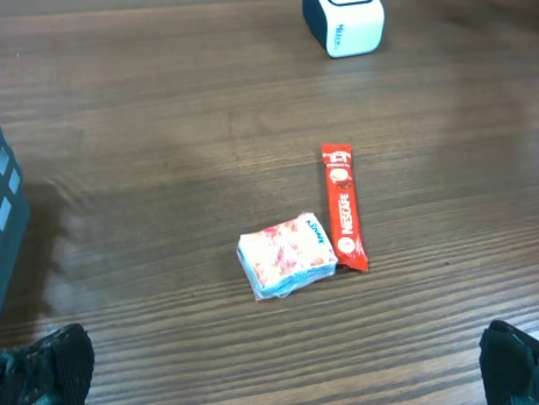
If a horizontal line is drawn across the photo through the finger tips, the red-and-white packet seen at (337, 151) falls above it.
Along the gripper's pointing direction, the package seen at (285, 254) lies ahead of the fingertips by 187mm.
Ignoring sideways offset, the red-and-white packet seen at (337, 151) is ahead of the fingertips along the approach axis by 322mm.
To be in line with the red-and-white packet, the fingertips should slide 53mm right.
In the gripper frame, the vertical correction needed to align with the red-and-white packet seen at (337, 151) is 50mm down.
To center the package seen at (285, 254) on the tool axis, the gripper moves 2mm left and 93mm down.
